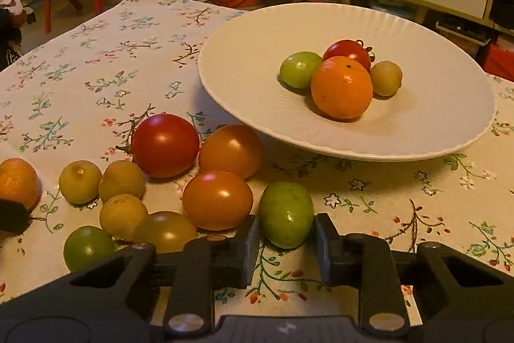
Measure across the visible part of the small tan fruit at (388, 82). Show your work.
Real size ≈ 2.7 cm
Edge pixels: (383, 60), (391, 96)
Size in the image = √((391 − 383)² + (96 − 60)²) = 37 px
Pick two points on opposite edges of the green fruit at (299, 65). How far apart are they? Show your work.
Real size ≈ 3.0 cm
Edge pixels: (289, 88), (307, 51)
Size in the image = √((307 − 289)² + (88 − 51)²) = 41 px
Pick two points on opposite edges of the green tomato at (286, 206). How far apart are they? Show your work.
Real size ≈ 3.1 cm
Edge pixels: (279, 248), (291, 182)
Size in the image = √((291 − 279)² + (248 − 182)²) = 67 px
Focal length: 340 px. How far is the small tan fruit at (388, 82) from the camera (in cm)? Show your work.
Depth = focal length × real size ÷ size in the image = 340 × 2.7 ÷ 37 = 24.8 cm
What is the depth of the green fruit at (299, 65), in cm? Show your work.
Depth = focal length × real size ÷ size in the image = 340 × 3.0 ÷ 41 = 24.9 cm
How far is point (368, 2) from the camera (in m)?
1.089
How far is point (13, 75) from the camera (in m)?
0.292
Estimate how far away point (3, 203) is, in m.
0.137
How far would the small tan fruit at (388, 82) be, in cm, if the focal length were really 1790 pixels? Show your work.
Depth = focal length × real size ÷ size in the image = 1790 × 2.7 ÷ 37 = 130.6 cm
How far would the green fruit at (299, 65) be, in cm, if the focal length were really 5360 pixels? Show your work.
Depth = focal length × real size ÷ size in the image = 5360 × 3.0 ÷ 41 = 392.2 cm
